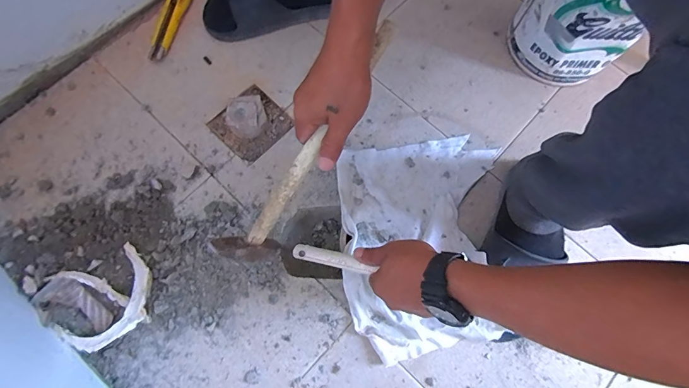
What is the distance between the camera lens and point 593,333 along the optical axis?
10.13 inches

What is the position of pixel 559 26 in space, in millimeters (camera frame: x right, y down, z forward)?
(304, -237, 524)

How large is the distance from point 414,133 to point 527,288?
1.110 ft

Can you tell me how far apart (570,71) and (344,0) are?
0.438m

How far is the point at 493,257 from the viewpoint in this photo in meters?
0.485

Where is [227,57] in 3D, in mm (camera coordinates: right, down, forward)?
(-199, -231, 627)

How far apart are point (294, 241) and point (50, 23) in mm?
488

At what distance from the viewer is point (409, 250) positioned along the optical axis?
418 millimetres

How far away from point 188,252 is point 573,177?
47.8 centimetres

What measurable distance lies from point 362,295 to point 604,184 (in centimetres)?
32.3

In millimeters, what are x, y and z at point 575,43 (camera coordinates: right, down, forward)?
(329, -214, 528)

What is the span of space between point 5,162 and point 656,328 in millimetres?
817

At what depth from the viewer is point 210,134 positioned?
588 millimetres

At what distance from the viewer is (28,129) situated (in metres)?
0.596

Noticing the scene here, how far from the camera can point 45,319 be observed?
49.1 cm

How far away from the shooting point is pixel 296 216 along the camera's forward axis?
0.558 m

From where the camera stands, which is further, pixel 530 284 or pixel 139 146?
pixel 139 146

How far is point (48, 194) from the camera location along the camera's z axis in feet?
1.832

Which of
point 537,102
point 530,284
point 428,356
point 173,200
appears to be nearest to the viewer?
point 530,284

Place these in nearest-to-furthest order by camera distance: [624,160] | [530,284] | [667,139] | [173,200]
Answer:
[667,139] < [624,160] < [530,284] < [173,200]

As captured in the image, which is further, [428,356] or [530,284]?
[428,356]

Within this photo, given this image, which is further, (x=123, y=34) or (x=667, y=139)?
(x=123, y=34)

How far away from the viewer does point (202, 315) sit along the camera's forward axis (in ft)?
1.663
